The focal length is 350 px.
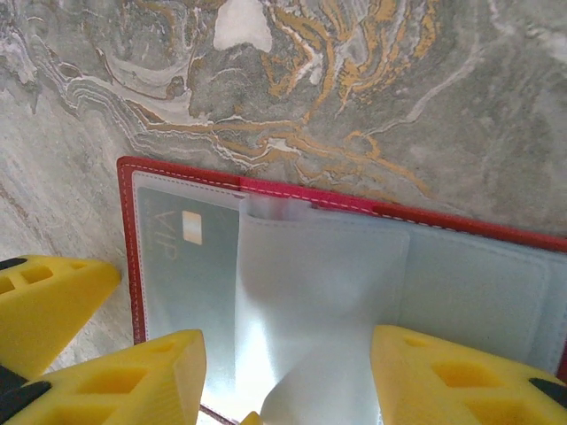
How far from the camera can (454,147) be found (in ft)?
0.258

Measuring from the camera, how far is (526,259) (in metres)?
0.076

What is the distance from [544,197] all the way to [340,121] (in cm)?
4.9

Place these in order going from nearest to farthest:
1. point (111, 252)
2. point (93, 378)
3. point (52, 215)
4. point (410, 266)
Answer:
point (93, 378), point (410, 266), point (111, 252), point (52, 215)

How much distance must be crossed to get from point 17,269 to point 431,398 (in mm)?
164

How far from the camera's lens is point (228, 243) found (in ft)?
0.376

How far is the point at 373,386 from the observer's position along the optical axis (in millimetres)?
104

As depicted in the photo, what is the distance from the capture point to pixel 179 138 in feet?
0.406

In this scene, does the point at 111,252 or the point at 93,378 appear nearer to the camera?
the point at 93,378

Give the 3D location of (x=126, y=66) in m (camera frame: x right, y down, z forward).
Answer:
(-0.060, -0.055, 0.129)

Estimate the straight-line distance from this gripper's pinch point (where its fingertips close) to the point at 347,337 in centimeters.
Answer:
2.0

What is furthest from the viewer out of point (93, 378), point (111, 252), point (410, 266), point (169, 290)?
point (111, 252)

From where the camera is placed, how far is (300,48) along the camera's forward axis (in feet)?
0.302

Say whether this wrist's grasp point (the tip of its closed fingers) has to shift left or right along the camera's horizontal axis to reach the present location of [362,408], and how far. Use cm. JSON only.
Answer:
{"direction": "right", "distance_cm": 2.3}

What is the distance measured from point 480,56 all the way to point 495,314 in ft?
0.194

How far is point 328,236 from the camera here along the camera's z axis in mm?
95

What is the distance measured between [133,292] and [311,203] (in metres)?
0.098

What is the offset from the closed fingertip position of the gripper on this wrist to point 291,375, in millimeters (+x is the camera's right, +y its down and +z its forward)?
(1, 18, 20)

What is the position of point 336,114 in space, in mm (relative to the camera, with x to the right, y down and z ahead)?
(14, -26, 91)

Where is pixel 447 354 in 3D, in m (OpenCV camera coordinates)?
(0.035, 0.030, 0.073)

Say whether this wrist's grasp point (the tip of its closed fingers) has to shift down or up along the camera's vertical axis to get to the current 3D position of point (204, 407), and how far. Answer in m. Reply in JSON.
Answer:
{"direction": "down", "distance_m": 0.050}

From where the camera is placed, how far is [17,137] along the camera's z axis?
0.618 feet

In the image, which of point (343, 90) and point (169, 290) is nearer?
point (343, 90)

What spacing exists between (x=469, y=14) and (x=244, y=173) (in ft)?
0.235

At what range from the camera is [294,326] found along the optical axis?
0.108 metres

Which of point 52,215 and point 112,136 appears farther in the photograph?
point 52,215

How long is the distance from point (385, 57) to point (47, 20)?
150 mm
